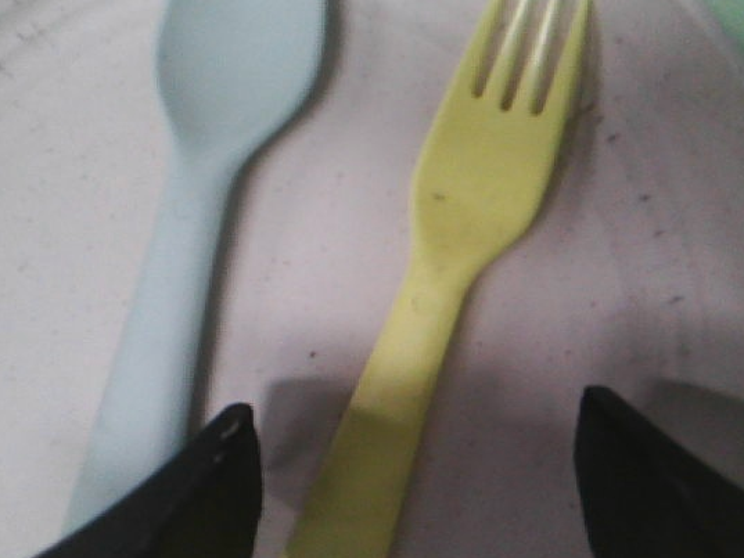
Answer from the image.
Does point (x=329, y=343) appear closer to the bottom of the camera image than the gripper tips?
nope
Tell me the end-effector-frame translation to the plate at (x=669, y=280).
1.8 in right, 0.8 in up, 1.0 in forward
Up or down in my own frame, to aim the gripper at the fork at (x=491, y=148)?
up
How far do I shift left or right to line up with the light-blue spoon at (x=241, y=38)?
1.5 in left
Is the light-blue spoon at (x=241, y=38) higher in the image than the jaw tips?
yep
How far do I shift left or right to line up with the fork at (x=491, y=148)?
0.5 in right
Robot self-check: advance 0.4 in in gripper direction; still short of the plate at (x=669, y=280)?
yep
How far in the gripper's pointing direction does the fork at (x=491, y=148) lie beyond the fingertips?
1.2 in
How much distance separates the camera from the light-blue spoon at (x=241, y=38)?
5.3 in
